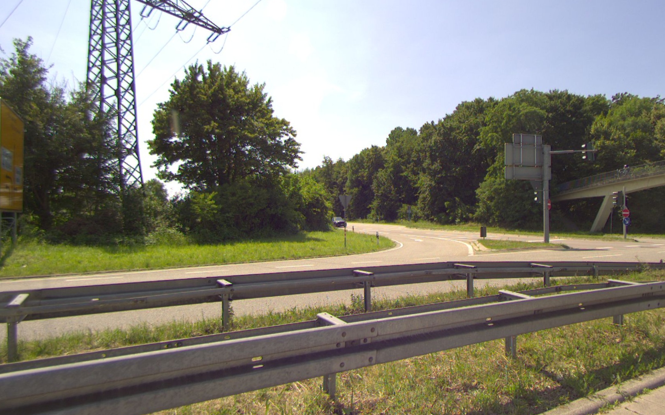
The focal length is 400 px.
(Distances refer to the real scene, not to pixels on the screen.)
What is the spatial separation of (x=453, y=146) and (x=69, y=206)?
5767 centimetres

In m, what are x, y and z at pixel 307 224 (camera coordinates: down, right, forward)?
(1.47, -2.19, 36.08)

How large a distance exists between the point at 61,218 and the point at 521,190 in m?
48.6

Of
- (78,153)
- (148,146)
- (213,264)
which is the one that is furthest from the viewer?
(148,146)

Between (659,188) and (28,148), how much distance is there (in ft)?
192

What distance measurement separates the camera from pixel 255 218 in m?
25.0

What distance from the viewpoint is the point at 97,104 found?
22.3 m

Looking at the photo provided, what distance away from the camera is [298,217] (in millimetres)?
29954

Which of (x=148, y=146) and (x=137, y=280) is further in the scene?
(x=148, y=146)

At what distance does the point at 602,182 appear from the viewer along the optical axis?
45049 mm

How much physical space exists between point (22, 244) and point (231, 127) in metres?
12.6

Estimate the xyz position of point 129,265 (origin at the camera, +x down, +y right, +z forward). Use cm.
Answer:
(184, -665, 1352)

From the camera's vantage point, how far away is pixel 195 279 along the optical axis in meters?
10.3

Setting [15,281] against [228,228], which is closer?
[15,281]

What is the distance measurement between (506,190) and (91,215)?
48.1 metres

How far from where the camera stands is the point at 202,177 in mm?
26235

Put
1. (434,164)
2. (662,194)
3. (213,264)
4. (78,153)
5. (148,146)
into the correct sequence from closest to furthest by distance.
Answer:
(213,264), (78,153), (148,146), (662,194), (434,164)

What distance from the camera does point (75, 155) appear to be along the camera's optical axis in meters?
20.5

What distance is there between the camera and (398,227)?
5107 cm

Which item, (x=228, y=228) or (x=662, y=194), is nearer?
(x=228, y=228)

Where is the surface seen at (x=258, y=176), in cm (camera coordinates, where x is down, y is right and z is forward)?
(-219, -546, 2997)

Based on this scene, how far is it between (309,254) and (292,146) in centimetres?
1215

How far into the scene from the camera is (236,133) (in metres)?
25.3
